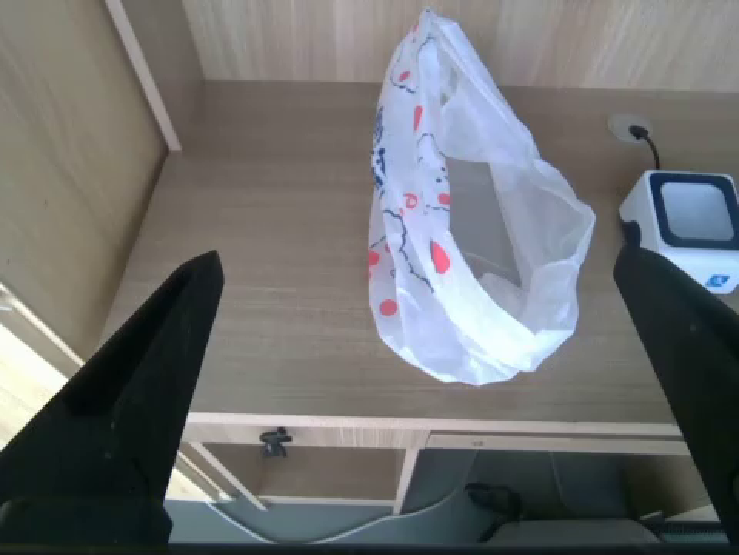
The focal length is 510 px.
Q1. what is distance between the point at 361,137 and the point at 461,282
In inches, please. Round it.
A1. 13 inches

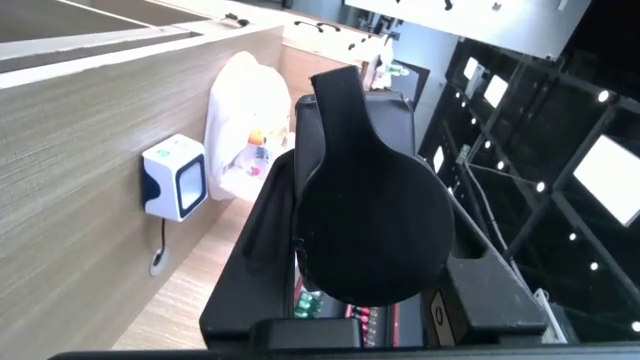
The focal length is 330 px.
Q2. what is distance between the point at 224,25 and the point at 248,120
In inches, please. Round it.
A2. 11 inches

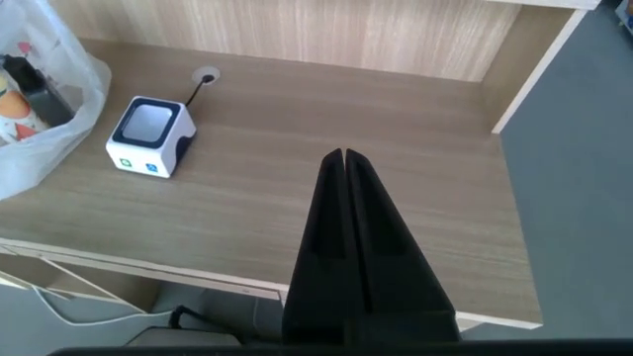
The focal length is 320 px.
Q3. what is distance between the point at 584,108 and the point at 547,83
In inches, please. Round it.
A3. 9 inches

